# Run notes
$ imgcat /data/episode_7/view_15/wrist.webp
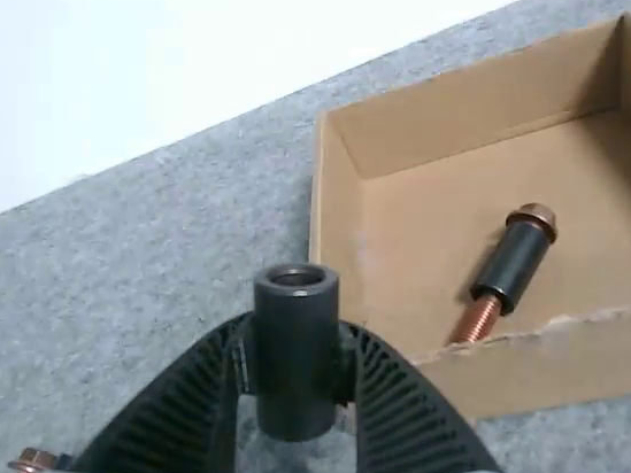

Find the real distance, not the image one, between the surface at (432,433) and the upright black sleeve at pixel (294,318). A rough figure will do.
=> 4 centimetres
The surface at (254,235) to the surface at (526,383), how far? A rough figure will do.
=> 18 centimetres
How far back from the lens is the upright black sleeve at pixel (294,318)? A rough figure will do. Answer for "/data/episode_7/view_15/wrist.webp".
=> 11 centimetres
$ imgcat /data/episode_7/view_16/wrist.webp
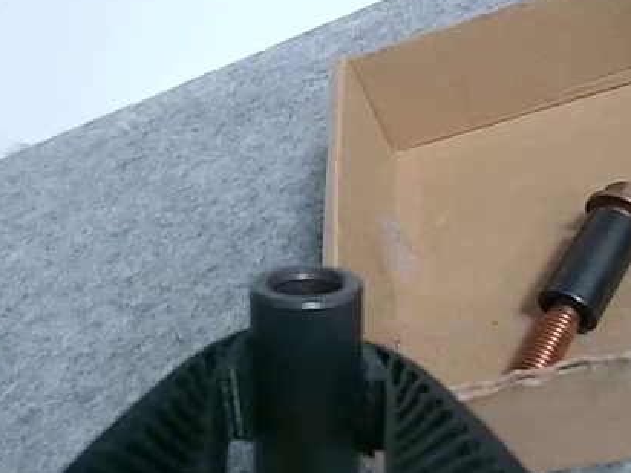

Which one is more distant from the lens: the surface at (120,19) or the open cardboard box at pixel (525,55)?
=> the surface at (120,19)
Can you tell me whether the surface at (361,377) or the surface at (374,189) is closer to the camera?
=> the surface at (361,377)
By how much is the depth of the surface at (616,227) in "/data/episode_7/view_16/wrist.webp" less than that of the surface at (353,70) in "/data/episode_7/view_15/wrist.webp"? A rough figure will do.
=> 20 centimetres
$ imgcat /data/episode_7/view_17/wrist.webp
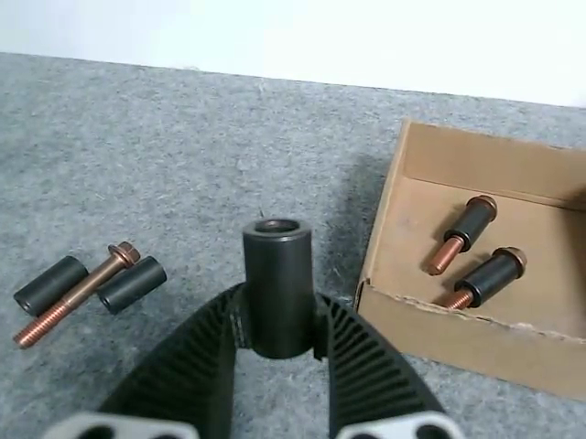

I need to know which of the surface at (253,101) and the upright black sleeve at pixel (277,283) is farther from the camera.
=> the surface at (253,101)
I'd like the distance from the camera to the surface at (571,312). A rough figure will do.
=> 23 centimetres
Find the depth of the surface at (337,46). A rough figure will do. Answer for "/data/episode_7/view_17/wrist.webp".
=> 41 centimetres
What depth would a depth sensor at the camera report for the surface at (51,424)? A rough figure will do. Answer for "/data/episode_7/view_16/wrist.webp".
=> 26 centimetres
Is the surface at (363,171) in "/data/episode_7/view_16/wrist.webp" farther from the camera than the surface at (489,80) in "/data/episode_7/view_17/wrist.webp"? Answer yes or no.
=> no
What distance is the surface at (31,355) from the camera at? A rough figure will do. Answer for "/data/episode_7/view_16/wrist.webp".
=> 29 centimetres
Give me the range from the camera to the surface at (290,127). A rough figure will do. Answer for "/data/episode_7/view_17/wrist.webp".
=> 37 centimetres
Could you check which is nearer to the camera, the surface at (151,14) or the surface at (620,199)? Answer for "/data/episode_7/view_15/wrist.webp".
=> the surface at (620,199)
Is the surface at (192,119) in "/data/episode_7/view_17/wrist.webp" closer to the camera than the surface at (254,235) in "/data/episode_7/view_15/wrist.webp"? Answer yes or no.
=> no
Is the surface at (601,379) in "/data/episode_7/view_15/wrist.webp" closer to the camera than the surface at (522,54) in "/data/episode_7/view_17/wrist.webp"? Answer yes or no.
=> yes
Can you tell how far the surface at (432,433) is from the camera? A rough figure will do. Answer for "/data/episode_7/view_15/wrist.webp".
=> 9 centimetres
